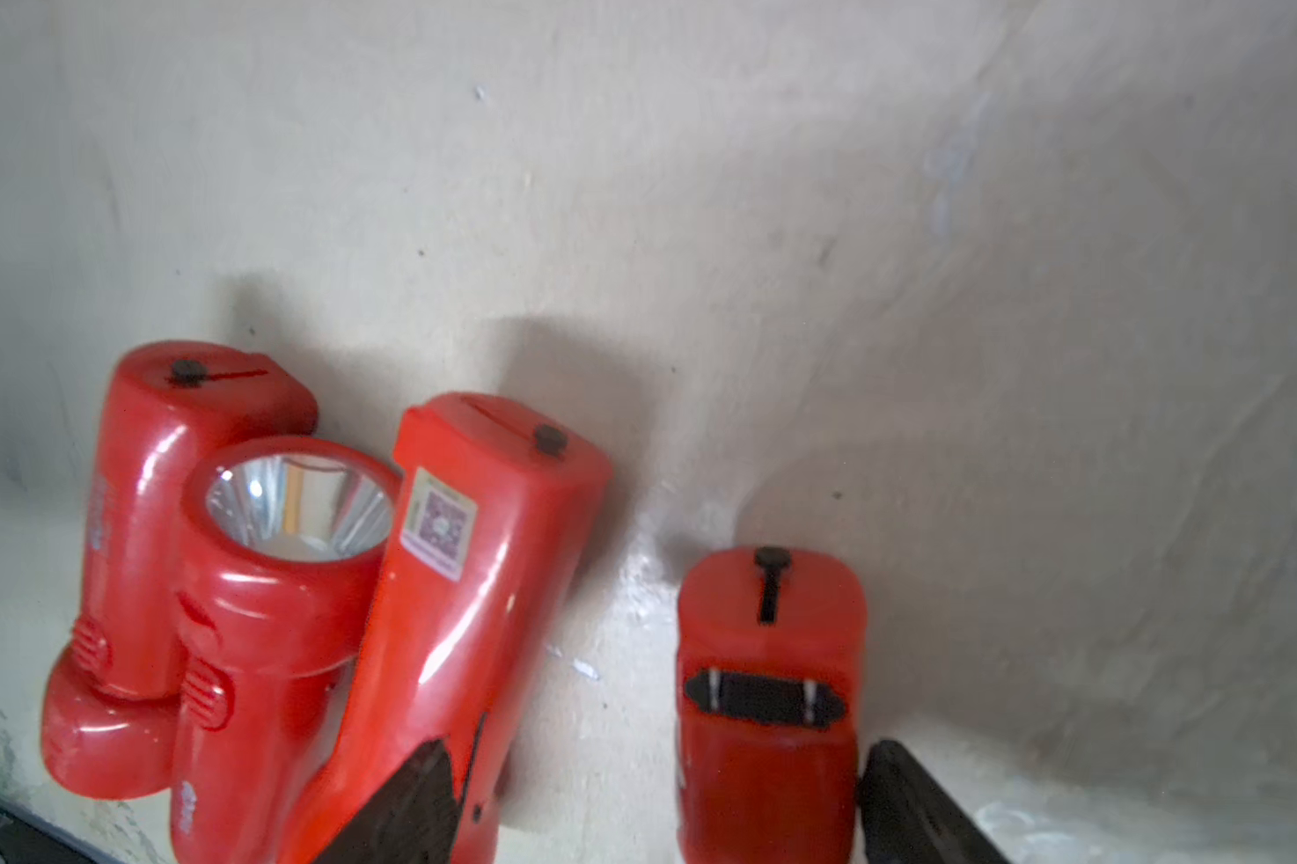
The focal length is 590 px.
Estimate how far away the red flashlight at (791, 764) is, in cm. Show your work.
Physical size ≈ 2.7 cm
Endpoints: (678, 761), (856, 766)
Size in pixels = √((856 - 678)² + (766 - 761)²) = 178 px
Distance from the camera = focal length · physical size / size in pixels = 590 · 2.7 / 178 = 8.9 cm
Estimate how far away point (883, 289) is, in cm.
9.9
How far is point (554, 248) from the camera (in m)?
0.120
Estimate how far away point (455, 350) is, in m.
0.136
